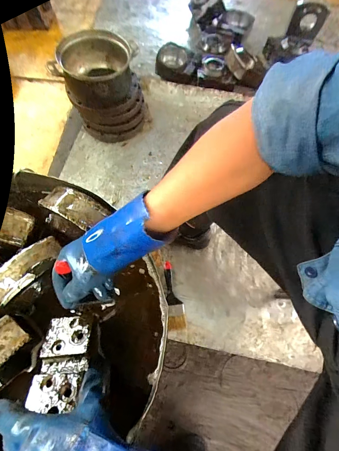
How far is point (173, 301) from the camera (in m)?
0.753
